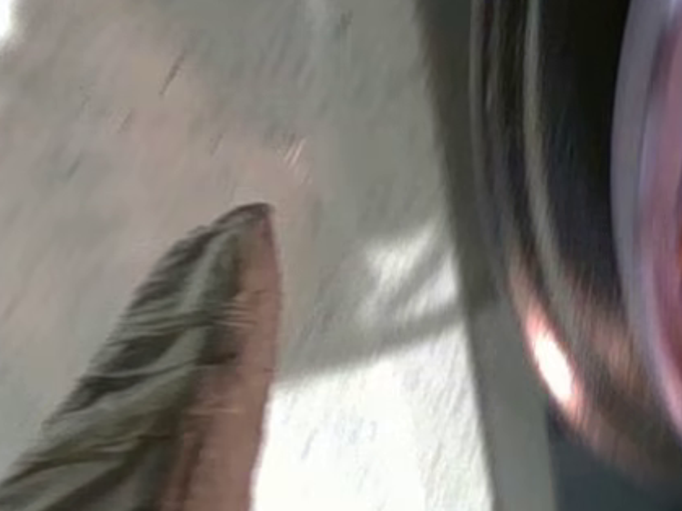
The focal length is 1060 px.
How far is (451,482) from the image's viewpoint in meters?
0.29

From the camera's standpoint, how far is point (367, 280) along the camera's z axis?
24.3 cm

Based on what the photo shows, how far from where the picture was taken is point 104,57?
0.20m

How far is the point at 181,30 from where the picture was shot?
0.20m

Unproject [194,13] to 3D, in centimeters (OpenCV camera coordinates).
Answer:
(-2.5, -4.3, 19.9)

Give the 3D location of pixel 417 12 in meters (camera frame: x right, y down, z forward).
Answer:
(0.016, -0.048, 0.214)

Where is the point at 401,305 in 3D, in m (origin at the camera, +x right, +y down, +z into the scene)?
(0.015, 0.012, 0.250)

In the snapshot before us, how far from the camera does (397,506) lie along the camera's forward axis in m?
0.29

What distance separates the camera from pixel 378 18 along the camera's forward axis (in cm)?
21.1

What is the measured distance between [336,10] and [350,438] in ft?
0.36

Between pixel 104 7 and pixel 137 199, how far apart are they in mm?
37

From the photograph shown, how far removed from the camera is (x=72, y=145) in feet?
0.66

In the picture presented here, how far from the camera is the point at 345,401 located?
0.854 feet

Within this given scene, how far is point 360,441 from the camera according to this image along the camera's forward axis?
0.27m
